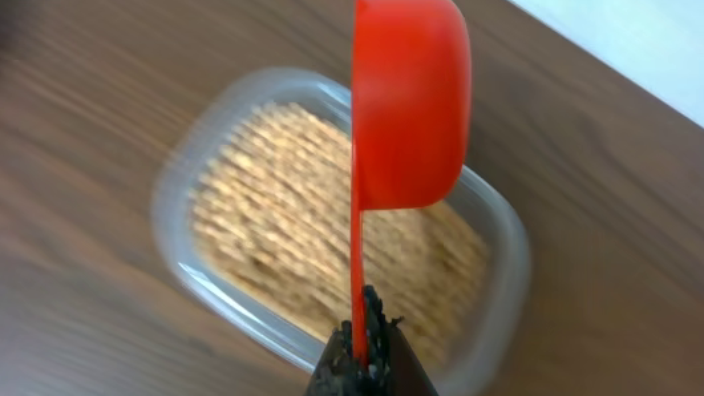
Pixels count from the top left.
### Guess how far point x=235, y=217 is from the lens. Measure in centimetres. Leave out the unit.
19.5

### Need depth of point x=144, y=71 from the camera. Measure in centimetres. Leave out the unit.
26.6

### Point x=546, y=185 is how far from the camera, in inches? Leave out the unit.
12.7

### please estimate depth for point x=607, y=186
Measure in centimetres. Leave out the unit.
34.0

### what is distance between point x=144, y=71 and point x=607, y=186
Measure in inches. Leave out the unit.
13.6

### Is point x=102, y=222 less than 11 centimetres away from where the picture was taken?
No.

